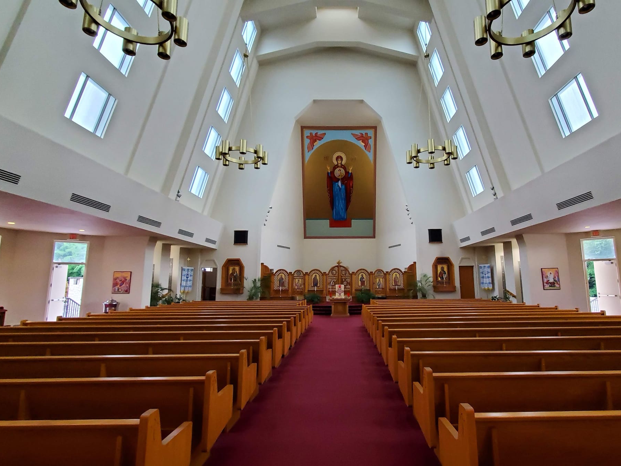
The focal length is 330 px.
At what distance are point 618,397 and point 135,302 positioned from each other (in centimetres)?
1134

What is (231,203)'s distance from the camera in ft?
47.7

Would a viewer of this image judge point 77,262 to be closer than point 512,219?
No

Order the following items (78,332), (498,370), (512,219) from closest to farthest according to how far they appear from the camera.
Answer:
(498,370)
(78,332)
(512,219)

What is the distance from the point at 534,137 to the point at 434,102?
5941 millimetres

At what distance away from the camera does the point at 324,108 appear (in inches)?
609

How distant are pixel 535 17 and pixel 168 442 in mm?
9036

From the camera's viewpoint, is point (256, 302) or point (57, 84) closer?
point (57, 84)

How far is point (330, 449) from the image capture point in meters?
2.40

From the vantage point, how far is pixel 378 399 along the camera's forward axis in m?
3.30

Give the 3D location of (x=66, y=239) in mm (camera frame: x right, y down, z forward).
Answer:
(-7458, 195, 11276)

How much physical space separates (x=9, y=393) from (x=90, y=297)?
10275mm

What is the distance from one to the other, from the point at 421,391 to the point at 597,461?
3.48 ft

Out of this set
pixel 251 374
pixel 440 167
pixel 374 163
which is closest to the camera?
pixel 251 374

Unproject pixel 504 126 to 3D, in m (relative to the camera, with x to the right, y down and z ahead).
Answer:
(5.18, -2.82, 8.16)

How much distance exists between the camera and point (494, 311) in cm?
604

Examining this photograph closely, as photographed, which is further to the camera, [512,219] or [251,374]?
[512,219]

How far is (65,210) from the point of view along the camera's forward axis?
7146mm

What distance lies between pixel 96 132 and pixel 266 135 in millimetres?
7475

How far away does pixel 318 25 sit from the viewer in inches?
528

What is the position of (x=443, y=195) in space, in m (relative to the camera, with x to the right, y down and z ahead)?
(5.81, -1.63, 13.67)

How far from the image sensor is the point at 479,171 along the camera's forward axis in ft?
35.0

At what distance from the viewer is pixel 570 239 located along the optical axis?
9882 millimetres
